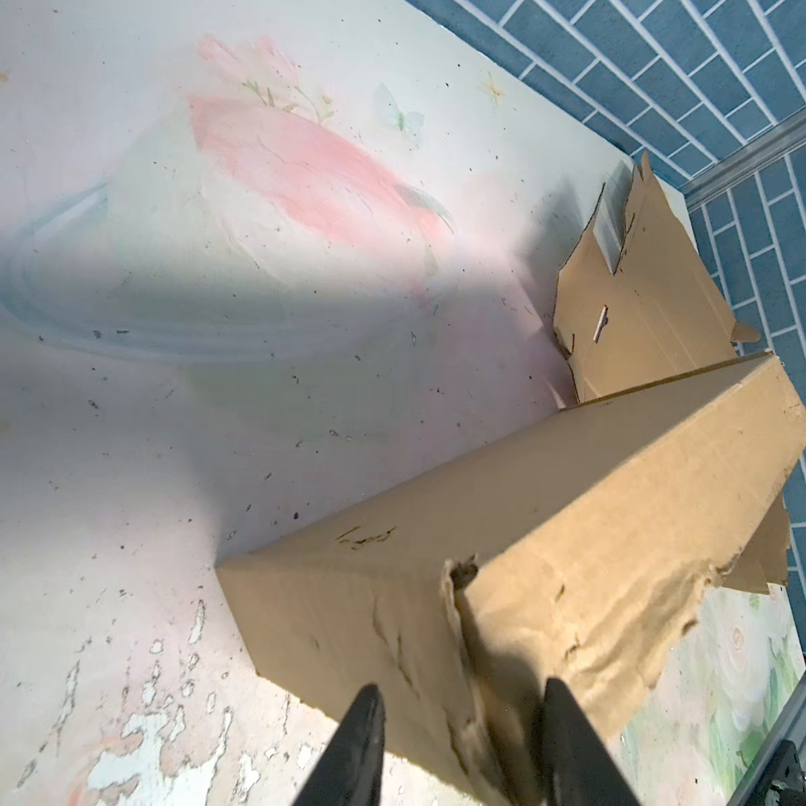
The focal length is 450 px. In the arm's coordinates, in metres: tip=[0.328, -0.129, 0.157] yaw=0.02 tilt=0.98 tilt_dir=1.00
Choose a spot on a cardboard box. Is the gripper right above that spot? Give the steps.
Cardboard box: at (535, 562)
Going straight down, the gripper lands at: (452, 702)
Gap right in the picture ≈ 0.008 m
Gap up in the picture ≈ 0.025 m
Picture right, in the arm's axes = (cos(yaw), sin(yaw)) = (cos(0.02), sin(0.02)) = (1.000, 0.020)
Picture up, in the arm's axes = (-sin(yaw), cos(yaw)) = (-0.020, 1.000)
Move = gap right × picture right + gap up × picture up = 0.008 × (1.000, 0.020) + 0.025 × (-0.020, 1.000) = (0.007, 0.025) m
New position = tip + move = (0.328, -0.129) + (0.007, 0.025) = (0.335, -0.104) m
Length of the move = √(0.007² + 0.025²) = 0.026 m
Lined up (within 0.02 m)? 0.026 ≥ 0.02, so no
